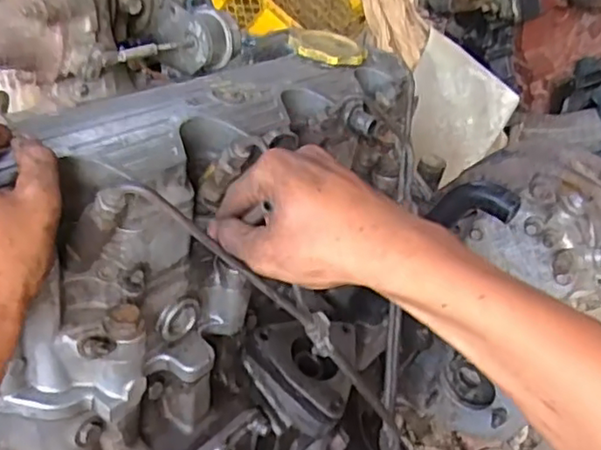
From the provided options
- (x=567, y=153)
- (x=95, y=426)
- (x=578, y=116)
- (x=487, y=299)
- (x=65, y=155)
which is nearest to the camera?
(x=487, y=299)

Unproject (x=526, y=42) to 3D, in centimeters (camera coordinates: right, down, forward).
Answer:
(54.9, -44.5, 154.4)

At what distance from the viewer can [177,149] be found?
0.43m

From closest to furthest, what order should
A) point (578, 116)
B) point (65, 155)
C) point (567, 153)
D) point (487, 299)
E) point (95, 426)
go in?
point (487, 299) < point (65, 155) < point (95, 426) < point (567, 153) < point (578, 116)

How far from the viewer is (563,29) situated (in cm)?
156.4

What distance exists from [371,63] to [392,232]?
0.38 m

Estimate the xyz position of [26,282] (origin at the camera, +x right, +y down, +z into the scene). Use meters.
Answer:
(-0.137, 0.029, 0.319)

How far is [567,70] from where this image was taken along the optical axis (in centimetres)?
157.1

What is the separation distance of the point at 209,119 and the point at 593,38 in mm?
1442

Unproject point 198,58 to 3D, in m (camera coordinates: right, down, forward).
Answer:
(-0.096, -0.157, 0.599)

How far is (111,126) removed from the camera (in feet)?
1.41

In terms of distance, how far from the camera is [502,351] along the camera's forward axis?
0.29 meters

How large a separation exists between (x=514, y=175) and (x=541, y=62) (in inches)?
41.44

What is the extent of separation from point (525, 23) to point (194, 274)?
4.350ft

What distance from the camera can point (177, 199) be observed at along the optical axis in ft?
1.42

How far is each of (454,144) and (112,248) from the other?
0.98m

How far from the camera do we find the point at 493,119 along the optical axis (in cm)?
130.8

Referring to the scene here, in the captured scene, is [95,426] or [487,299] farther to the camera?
[95,426]

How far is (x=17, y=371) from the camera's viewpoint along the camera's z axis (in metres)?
0.40

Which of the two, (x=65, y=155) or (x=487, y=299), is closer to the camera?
(x=487, y=299)

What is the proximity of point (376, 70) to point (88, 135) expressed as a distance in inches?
12.59

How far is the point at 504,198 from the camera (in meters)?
0.49

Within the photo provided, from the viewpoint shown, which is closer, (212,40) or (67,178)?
(67,178)
